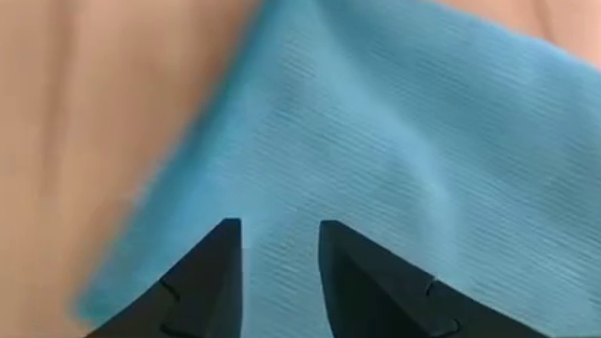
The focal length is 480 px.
Input: Robot, how far are your fingertips from the blue towel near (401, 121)? Give it in cm. Tell me briefly.
Output: About 8.1 cm.
